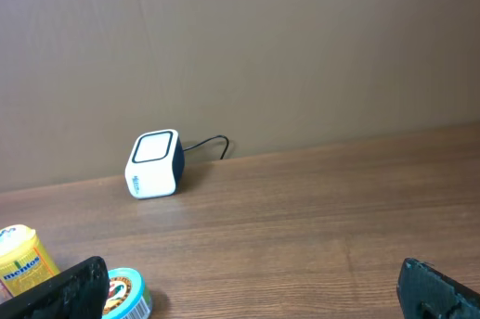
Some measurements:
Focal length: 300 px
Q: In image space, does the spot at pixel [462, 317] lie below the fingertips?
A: yes
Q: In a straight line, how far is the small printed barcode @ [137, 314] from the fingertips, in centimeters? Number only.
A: 25.7
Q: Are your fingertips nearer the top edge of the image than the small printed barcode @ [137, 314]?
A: yes
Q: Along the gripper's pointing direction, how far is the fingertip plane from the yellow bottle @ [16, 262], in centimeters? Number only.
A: 17.0
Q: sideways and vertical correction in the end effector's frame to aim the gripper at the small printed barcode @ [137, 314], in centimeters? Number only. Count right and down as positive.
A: (-11.4, 18.8)
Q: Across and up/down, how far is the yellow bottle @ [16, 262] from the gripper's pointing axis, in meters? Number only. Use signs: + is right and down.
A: (-0.254, 0.159)
